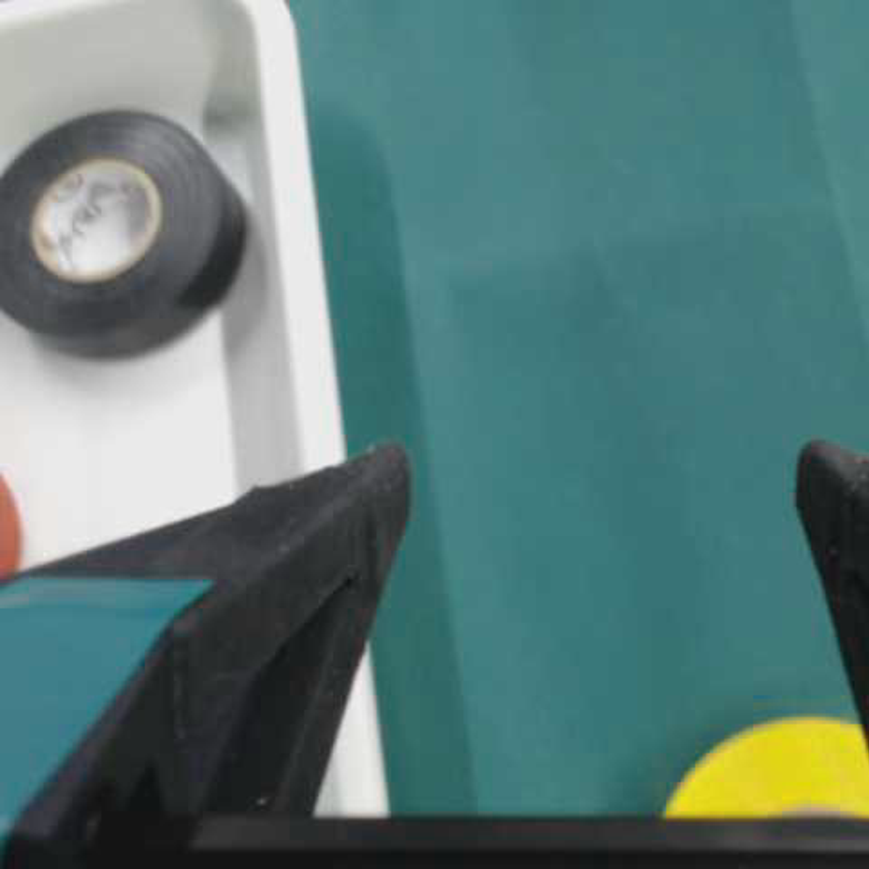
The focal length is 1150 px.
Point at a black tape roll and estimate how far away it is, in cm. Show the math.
Pixel: (98, 180)
Edges: (122, 111), (122, 352)
Span in pixels = 352 - 111 = 241 px
True span: about 6.9 cm
Depth = focal length * true span / span in pixels = 1150 * 6.9 / 241 = 32.9 cm
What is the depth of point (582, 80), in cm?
33.8
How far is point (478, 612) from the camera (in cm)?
29.5
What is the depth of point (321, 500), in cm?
12.3
